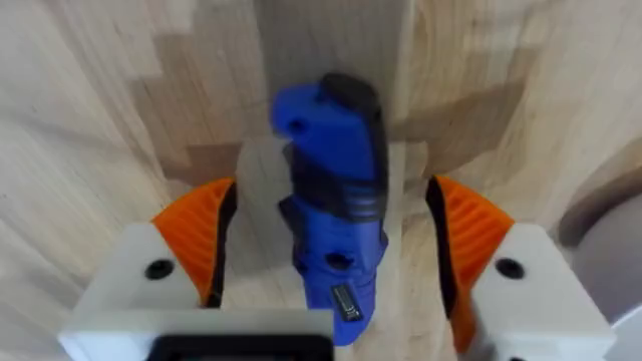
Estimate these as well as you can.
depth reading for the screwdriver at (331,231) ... 0.174 meters
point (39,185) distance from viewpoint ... 0.194 meters
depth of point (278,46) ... 0.155 meters
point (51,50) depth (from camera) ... 0.147 meters
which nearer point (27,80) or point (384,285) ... point (27,80)
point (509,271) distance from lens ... 0.111 meters
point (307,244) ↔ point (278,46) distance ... 0.097 meters
